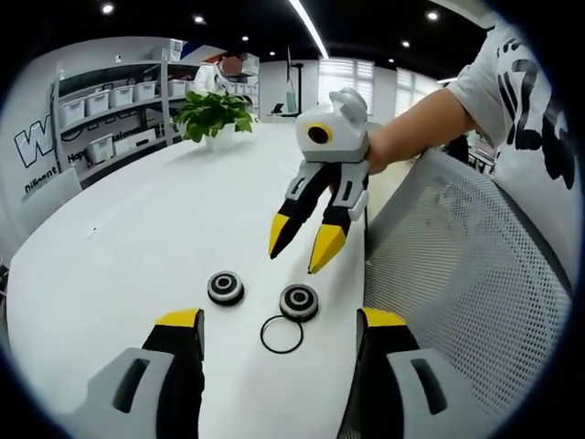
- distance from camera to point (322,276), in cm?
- 25.0 cm
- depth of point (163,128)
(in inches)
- 81.5 in
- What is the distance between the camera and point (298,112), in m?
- 1.897 m
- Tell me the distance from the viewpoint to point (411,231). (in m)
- 0.233 m
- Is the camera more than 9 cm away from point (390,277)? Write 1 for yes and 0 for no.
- 1
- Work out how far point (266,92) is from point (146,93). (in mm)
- 3714 mm
